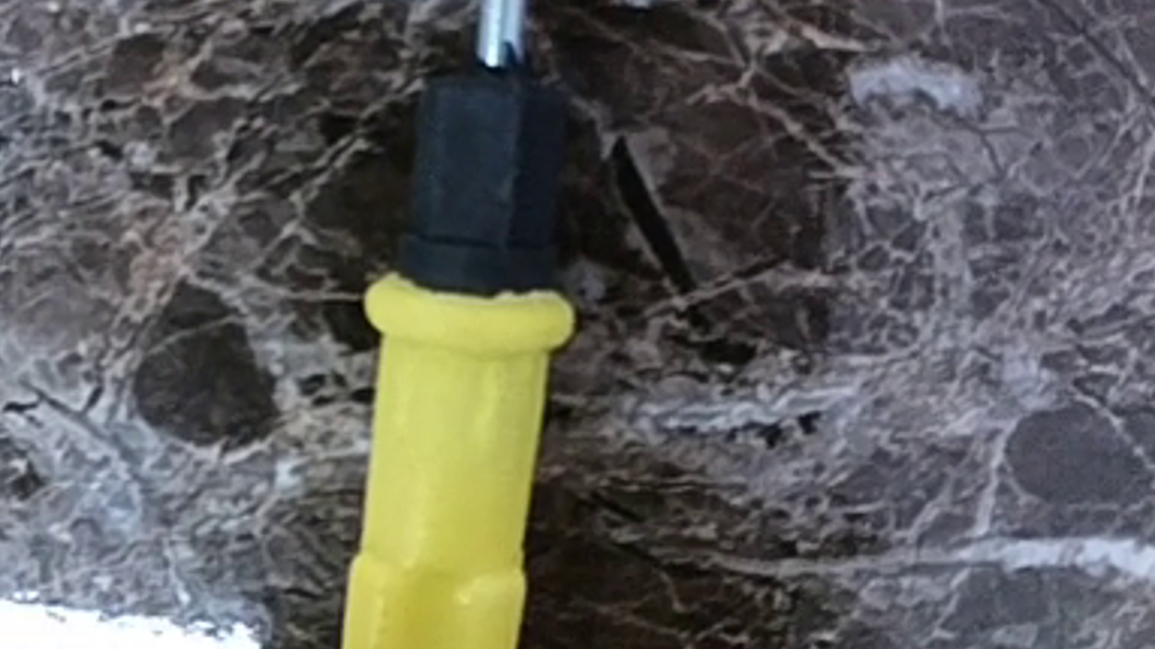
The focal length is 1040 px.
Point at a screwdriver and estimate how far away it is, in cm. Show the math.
Location: (471, 318)
Edges: (383, 279), (557, 292)
Apparent size = √((557 - 383)² + (292 - 279)²) = 174 px
True size ≈ 1.5 cm
Depth = focal length · true size / apparent size = 1040 · 1.5 / 174 = 9.0 cm
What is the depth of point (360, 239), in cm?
10.4
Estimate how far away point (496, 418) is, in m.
0.090
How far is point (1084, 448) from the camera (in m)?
0.103
